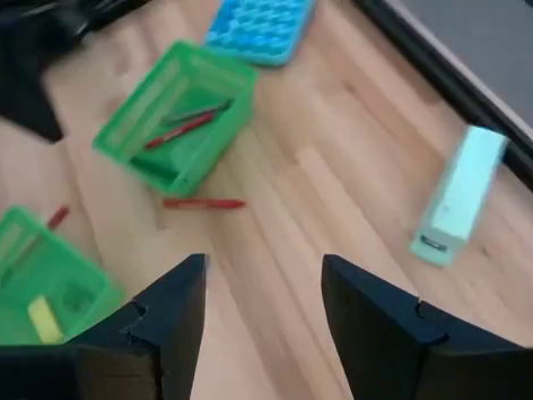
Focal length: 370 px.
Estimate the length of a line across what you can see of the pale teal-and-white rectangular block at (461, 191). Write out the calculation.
Real size ≈ 12.3 cm
Edges: (429, 262), (491, 129)
Apparent size = sqrt((491 - 429)^2 + (262 - 129)^2) = 147 px
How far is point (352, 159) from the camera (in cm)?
36.5
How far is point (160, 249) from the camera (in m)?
0.38
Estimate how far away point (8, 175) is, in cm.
46.5
